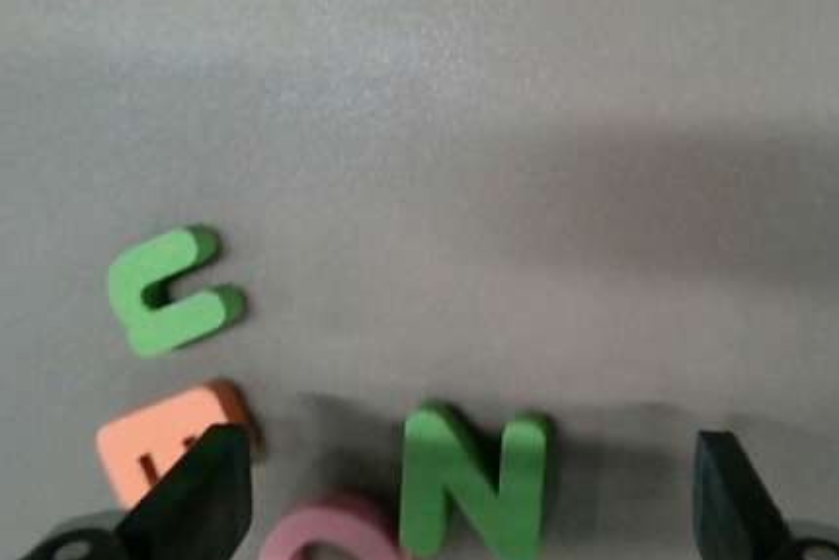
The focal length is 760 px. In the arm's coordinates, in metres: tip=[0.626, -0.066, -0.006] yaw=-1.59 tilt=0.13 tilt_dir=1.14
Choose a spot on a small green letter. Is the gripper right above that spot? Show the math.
Small green letter: at (443, 465)
Spot straight below the gripper: (473, 466)
Gap right in the picture ≈ -0.005 m
Gap up in the picture ≈ 0.003 m
Picture right, in the arm's axes = (cos(yaw), sin(yaw)) = (cos(-1.59), sin(-1.59)) = (-0.019, -1.000)
Picture up, in the arm's axes = (-sin(yaw), cos(yaw)) = (1.000, -0.019)
Move = gap right × picture right + gap up × picture up = -0.005 × (-0.019, -1.000) + 0.003 × (1.000, -0.019) = (0.003, 0.005) m
Target = tip + move = (0.626, -0.066) + (0.003, 0.005) = (0.629, -0.061) m
Length of the move = √(0.003² + 0.005²) = 0.006 m
Lined up (within 0.02 m)? 0.006 < 0.02, so yes
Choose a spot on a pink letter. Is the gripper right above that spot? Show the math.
Pink letter: at (344, 521)
Spot straight below the gripper: (473, 466)
Gap right in the picture ≈ -0.027 m
Gap up in the picture ≈ -0.011 m
Picture right, in the arm's axes = (cos(yaw), sin(yaw)) = (cos(-1.59), sin(-1.59)) = (-0.019, -1.000)
Picture up, in the arm's axes = (-sin(yaw), cos(yaw)) = (1.000, -0.019)
Move = gap right × picture right + gap up × picture up = -0.027 × (-0.019, -1.000) + (-0.011) × (1.000, -0.019) = (-0.010, 0.027) m
Target = tip + move = (0.626, -0.066) + (-0.010, 0.027) = (0.616, -0.039) m
Length of the move = √((-0.010)² + 0.027²) = 0.029 m
Lined up (within 0.02 m)? 0.029 ≥ 0.02, so no
